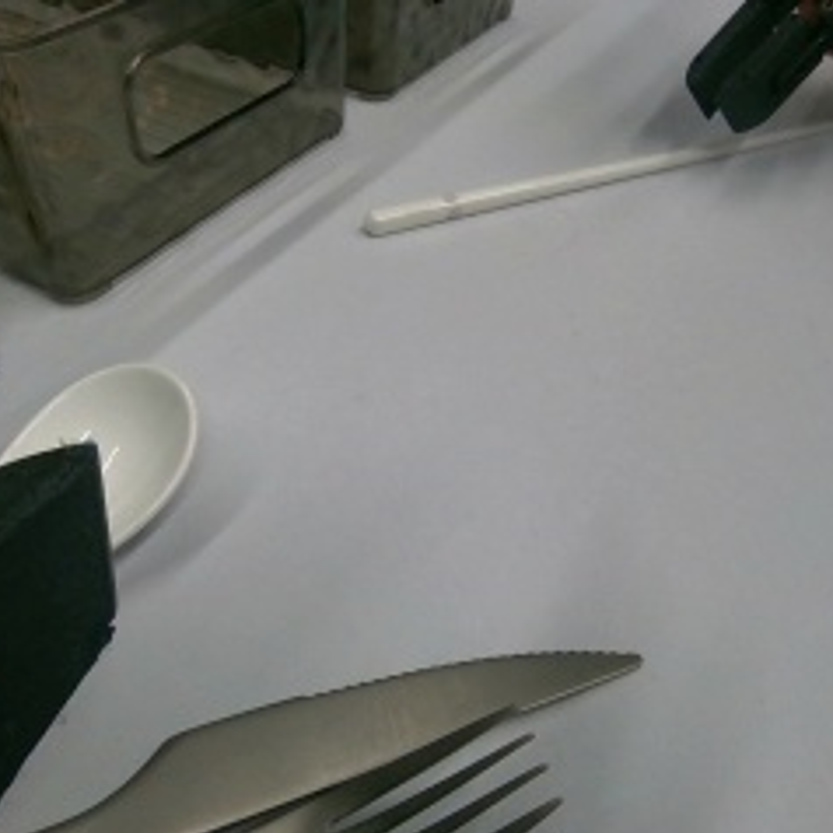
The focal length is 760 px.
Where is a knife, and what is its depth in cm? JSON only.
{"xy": [239, 764], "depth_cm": 14.2}
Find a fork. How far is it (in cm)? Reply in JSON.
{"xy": [334, 806], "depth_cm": 13.9}
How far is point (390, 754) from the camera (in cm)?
14.6
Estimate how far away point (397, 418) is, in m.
0.209
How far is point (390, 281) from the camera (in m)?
0.251
